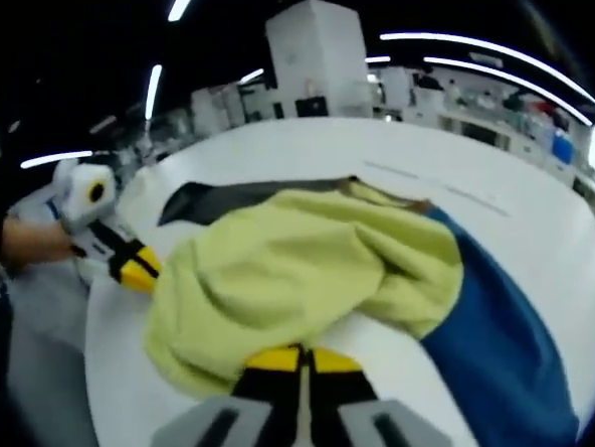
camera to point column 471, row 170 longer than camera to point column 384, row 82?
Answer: No.
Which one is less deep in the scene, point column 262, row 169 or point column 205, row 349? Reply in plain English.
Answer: I'd say point column 205, row 349.
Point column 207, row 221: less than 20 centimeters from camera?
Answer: No.
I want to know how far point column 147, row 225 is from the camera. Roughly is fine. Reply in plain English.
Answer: The depth is 37 centimeters.
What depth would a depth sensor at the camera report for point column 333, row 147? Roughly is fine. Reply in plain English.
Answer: That's 54 centimeters.
